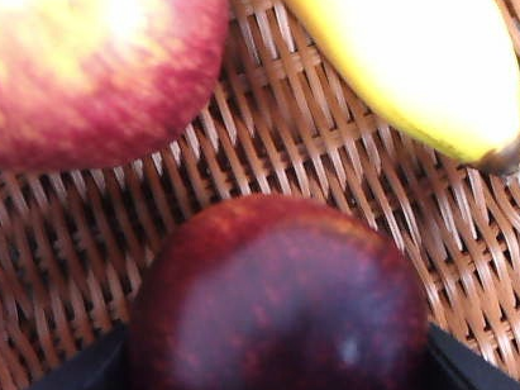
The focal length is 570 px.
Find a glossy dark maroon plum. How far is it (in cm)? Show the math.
Location: (278, 338)
Edges: (129, 348), (423, 348)
Apparent span = 423 - 129 = 294 px
Actual span ≈ 5.2 cm
Distance = focal length * actual span / apparent span = 570 * 5.2 / 294 = 10.1 cm
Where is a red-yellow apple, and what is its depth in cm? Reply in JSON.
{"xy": [44, 31], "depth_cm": 8.9}
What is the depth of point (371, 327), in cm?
9.4
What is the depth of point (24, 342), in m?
0.146
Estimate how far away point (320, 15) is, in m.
0.126
